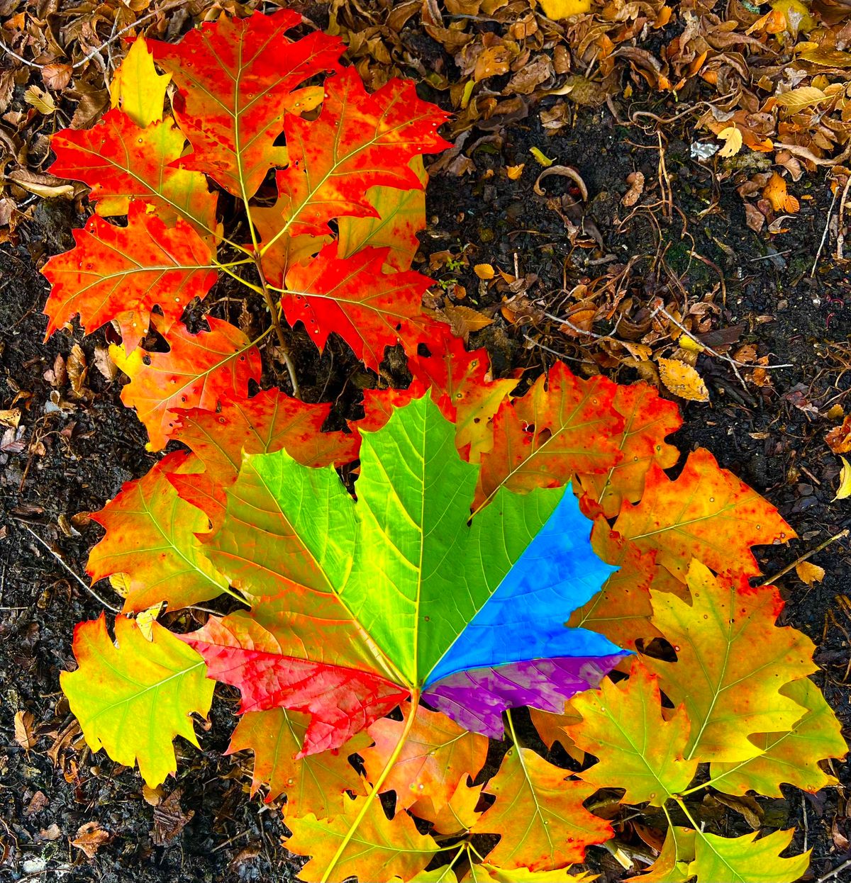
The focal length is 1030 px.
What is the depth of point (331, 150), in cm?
41.7
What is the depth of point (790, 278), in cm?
51.1
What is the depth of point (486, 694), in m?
0.370
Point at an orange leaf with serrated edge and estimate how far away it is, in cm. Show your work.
Position in the image: (729, 663)
Edge pixels: (703, 564), (749, 757)
Apparent span = sqrt((749 - 703)^2 + (757 - 564)^2) = 198 px
Actual span: about 8.0 cm
Distance = focal length * actual span / apparent span = 1030 * 8.0 / 198 = 41.6 cm
